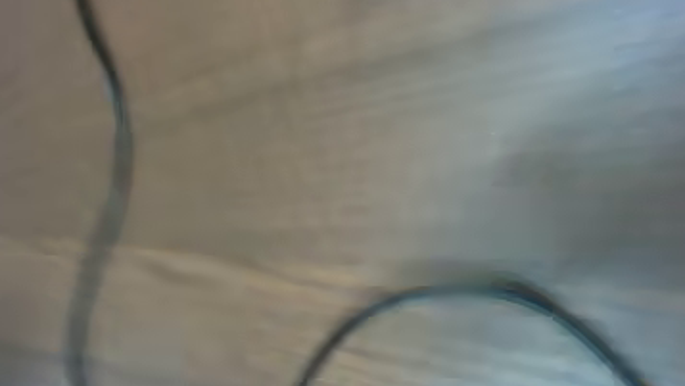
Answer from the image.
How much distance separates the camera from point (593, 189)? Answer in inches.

That's 8.8in.

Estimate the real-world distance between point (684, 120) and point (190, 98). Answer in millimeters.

It comes to 211mm.

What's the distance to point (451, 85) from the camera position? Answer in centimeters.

24.2cm or so.

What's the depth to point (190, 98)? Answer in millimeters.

Somewhere near 302mm.

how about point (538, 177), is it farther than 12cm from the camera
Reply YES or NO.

YES

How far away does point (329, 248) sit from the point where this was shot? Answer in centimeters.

It's about 27.9cm away.

